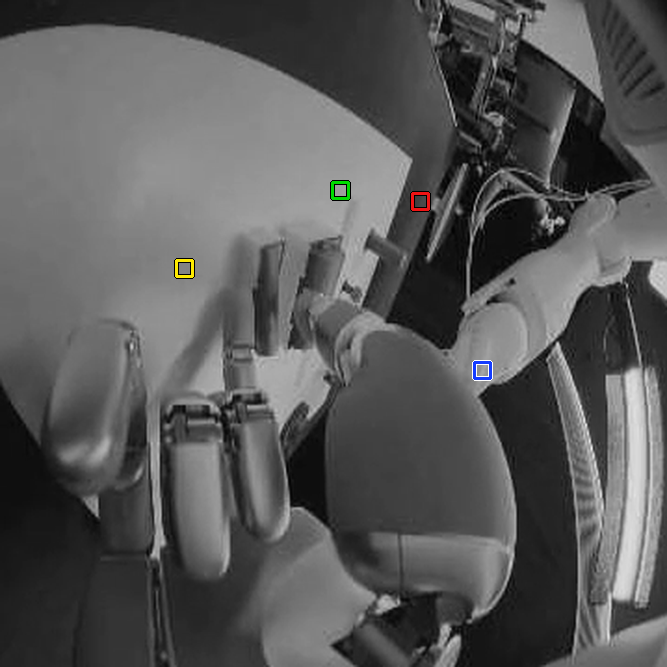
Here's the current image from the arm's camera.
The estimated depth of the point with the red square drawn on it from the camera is 465 mm.
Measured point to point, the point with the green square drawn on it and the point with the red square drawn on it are 355 mm apart.
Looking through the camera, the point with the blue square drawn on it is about 296 mm away.
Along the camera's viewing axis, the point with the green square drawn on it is 178 mm out.
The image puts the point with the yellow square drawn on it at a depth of 92 mm.
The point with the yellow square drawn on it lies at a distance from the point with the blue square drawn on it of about 330 mm.
